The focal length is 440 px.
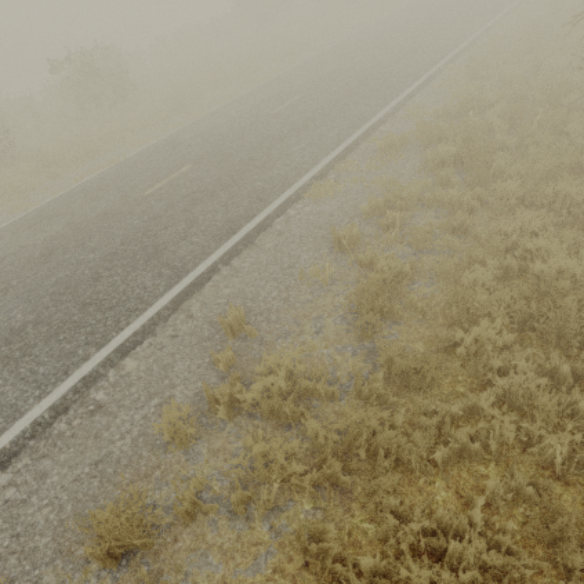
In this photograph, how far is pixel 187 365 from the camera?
229 inches

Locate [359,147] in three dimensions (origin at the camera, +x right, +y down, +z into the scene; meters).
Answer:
(1.60, -3.47, 11.48)

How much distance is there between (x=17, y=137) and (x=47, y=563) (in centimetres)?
2189

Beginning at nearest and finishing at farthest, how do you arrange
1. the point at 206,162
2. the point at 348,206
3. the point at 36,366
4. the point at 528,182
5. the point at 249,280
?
1. the point at 36,366
2. the point at 249,280
3. the point at 528,182
4. the point at 348,206
5. the point at 206,162

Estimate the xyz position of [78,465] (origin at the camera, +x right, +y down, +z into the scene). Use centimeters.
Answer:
(-245, 198, 466)

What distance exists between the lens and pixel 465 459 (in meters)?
4.31

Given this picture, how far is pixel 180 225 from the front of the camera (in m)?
9.04

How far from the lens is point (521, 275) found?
6.59 meters

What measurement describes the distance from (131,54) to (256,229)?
2848cm

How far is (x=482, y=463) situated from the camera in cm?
426

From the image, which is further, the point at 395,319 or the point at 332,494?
the point at 395,319

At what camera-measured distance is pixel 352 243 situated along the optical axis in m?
7.55

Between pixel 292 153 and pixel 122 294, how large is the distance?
19.9ft

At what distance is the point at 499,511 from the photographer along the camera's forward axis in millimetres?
3829

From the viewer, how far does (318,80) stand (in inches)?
677

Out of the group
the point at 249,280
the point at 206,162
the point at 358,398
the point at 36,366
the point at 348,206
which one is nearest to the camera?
the point at 358,398

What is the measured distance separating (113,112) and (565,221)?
19.5 meters

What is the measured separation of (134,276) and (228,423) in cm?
387

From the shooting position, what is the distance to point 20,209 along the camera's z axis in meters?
12.6

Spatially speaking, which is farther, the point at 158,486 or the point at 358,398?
the point at 358,398

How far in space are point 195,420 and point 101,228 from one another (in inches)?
245

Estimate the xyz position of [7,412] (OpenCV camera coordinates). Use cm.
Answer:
(-371, 156, 533)

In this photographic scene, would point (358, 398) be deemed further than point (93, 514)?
Yes
